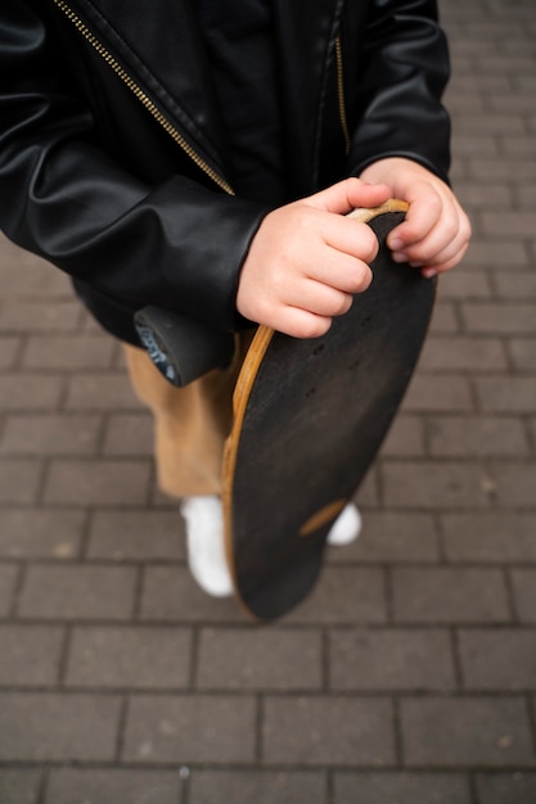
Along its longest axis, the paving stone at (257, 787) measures 0.18 m.
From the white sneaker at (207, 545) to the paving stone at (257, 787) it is 0.36 m.
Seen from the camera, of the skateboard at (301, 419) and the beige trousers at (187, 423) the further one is the beige trousers.
